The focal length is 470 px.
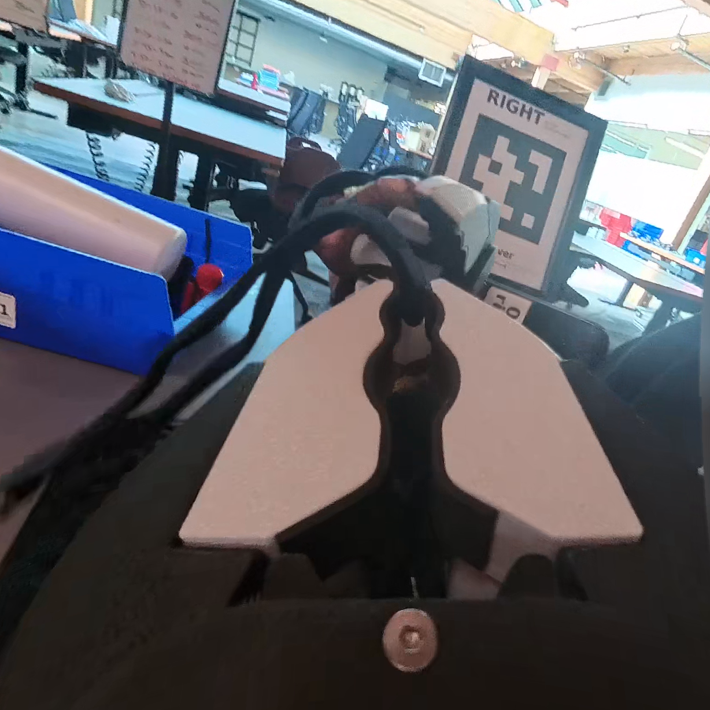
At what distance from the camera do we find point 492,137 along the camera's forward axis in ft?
2.097

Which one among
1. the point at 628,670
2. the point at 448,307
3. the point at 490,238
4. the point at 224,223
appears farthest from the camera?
the point at 224,223

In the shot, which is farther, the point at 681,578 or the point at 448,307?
the point at 448,307

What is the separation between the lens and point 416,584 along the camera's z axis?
0.305 meters

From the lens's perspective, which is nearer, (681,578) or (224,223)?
(681,578)

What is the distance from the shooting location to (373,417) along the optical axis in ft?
0.272

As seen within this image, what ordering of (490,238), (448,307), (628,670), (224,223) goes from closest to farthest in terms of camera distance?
(628,670), (448,307), (490,238), (224,223)

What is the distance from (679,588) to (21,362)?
477 mm

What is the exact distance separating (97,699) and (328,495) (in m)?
0.031

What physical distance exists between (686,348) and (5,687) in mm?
397

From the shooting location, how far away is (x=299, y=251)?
0.149 meters

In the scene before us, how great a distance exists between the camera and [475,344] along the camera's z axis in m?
0.097

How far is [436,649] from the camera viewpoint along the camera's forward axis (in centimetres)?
5.1

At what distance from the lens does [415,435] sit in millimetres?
258

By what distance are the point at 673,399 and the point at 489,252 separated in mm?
181

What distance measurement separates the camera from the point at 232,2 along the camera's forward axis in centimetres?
125.5

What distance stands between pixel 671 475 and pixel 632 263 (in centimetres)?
315.9

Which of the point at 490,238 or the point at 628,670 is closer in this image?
the point at 628,670

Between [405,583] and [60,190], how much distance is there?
47.0 cm

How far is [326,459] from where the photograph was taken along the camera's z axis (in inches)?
3.03

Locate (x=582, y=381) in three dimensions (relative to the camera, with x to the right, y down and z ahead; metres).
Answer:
(0.044, 0.005, 0.085)

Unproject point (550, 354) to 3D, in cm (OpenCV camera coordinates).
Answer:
(4.1, 0.0, 9.2)

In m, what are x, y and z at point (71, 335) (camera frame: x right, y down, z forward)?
(-0.232, -0.020, 0.426)
